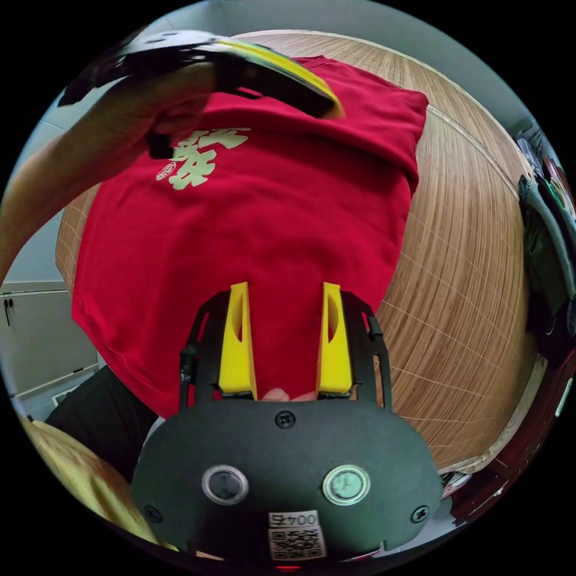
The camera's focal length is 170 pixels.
1. What is the depth value of the spot at 293,292? Use millimetres.
It's 152 mm away.
2. Need depth of the spot at 328,202 from the camera. Use millimetres.
Its depth is about 148 mm.
3. Distance of the spot at 240,254 from the lens? Use millimetres.
154 mm, roughly.
4. How far away from the viewer does the spot at 210,233 sit? Use millimetres.
The spot at 210,233 sits about 155 mm away.
5. Estimate the distance that separates the spot at 328,202 and the spot at 210,233. Use millimetres.
Approximately 122 mm.
6. Roughly how far is the spot at 240,254 from the spot at 293,292 in the actual scene? Use millimetres.
About 61 mm.
